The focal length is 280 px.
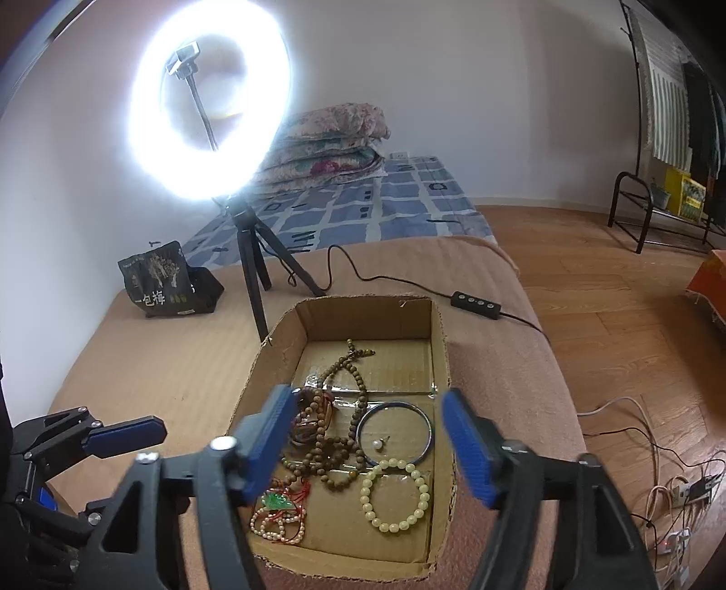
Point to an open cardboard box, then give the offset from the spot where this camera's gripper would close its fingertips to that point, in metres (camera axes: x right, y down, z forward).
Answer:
[282,336], offset (-0.093, -0.014, 0.170)

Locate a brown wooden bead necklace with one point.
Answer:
[336, 449]

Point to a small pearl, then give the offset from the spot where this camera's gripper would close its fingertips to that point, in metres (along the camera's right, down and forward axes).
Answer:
(376,445), offset (0.009, 0.081, 0.105)

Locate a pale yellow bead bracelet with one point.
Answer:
[394, 494]

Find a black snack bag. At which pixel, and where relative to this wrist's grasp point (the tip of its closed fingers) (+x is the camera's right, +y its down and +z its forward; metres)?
[159, 282], offset (-0.401, -0.101, 0.301)

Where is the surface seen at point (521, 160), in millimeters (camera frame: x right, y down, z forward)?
(897, -891, 1242)

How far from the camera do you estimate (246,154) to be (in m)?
0.250

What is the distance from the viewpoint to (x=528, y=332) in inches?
12.41

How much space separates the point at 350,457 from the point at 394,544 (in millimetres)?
92

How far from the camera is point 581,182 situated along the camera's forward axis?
1.210 m

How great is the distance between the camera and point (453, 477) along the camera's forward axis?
0.491 feet

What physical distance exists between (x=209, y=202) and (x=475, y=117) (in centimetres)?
140.1

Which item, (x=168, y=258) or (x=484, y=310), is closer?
(x=484, y=310)

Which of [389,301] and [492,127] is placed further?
[492,127]

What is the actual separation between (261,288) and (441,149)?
1319mm

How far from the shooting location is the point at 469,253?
0.460 metres

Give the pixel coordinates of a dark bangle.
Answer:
(393, 430)

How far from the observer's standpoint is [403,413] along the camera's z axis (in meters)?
0.256

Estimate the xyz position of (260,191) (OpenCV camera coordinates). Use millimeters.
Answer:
(-441, -522, 1035)

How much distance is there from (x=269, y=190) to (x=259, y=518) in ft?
3.761

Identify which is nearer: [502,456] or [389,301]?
[502,456]

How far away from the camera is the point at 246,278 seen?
35.9 cm

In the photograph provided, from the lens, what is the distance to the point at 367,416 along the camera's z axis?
259 mm
